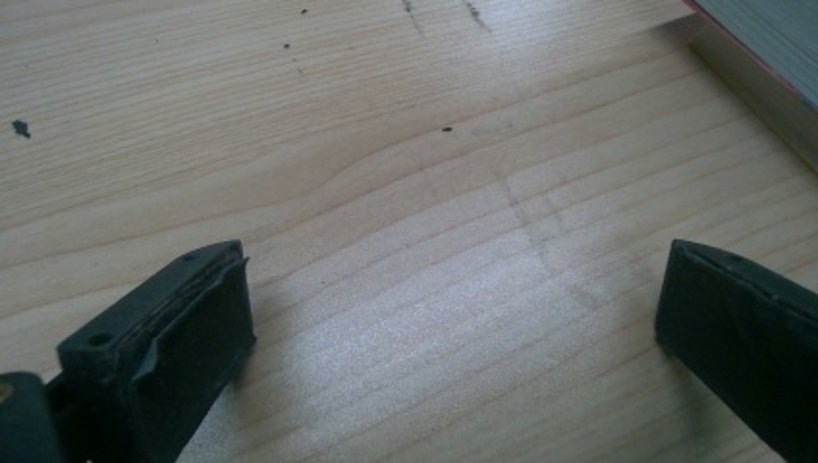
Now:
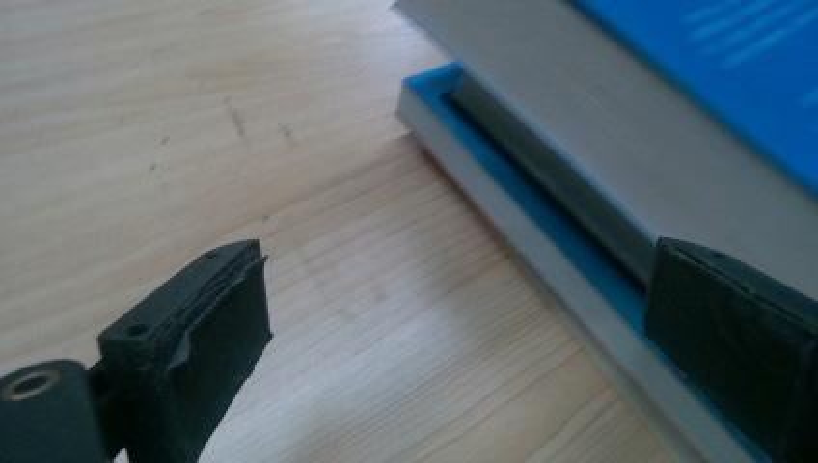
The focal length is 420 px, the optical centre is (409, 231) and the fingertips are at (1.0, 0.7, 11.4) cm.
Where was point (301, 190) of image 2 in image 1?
[501, 93]
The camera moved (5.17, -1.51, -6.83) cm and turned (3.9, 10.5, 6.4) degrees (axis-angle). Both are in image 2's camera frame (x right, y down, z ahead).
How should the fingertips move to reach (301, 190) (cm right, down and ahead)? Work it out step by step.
Same point in image 1: (501, 93)
Lens distortion: small
With the camera's turn undone = (501, 93) rotated by (-3.9, -10.5, -6.4) degrees = (408, 122)
Disparity in x = 408 − 301 = 107 px
Pixels from centre = 408 − 409 = -1 px
Depth = (focal length × move right − pixels from centre × move ahead) / disparity = (420 × 5.17 − (-1) × (-6.83)) / 107 = (2171.4 − 6.83) / 107 = 2164.57 / 107 = 20.2 cm
Right of the camera = (x − centre x) × depth / focal length = (301 − 409) × 20.2 / 420 = -5.2 cm
Down from the camera = (y − centre y) × depth / focal length = (190 − 231) × 20.2 / 420 = -2.0 cm
Offset = (right, down, depth) − fingertips = (-5.2, -2.0, 20.2) − (1.0, 0.7, 11.4) = (-6.2, -2.7, 8.8) cm
Is that point where the fingertips would close? no
